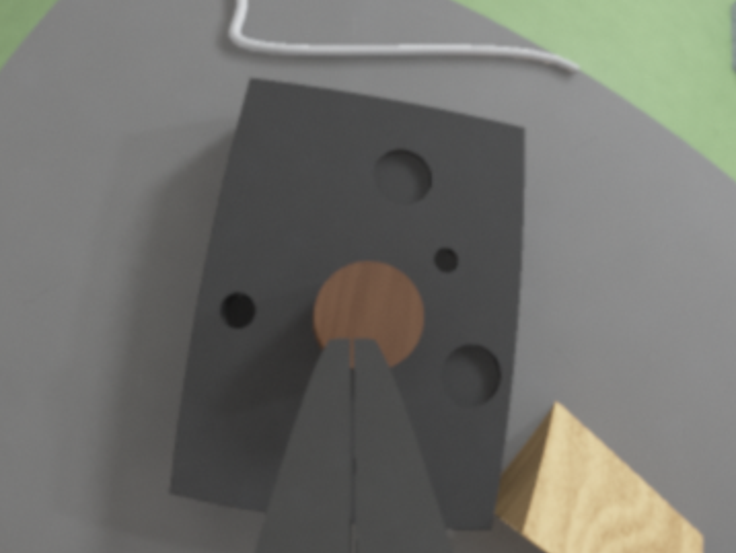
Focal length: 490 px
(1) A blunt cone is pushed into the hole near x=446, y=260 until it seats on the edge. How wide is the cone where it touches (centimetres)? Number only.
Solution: 1.0
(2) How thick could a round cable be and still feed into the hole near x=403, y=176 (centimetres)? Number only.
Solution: 2.4
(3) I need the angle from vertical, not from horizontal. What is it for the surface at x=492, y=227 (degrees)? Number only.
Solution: 90
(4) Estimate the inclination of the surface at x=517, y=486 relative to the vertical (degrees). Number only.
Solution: 0
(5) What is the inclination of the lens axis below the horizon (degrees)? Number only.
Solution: 77
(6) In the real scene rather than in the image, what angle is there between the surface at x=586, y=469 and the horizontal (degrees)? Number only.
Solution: 40
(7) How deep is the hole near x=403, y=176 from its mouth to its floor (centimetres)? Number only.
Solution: 0.4
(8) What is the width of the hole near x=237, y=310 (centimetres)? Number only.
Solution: 1.4
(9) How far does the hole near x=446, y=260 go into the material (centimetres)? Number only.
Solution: 0.5
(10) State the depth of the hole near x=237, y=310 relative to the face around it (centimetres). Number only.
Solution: 1.5
